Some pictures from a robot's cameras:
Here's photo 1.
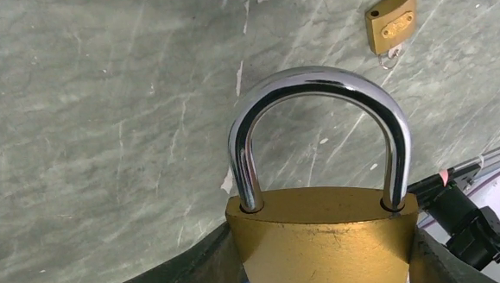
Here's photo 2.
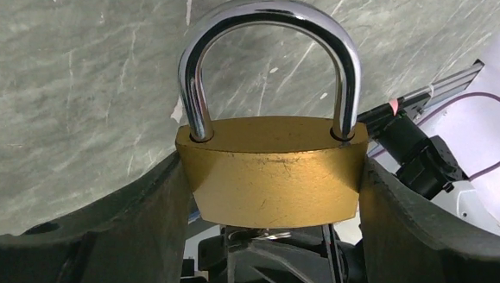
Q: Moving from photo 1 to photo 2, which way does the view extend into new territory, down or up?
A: down
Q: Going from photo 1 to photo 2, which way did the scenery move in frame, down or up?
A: up
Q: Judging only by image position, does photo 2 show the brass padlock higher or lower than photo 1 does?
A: higher
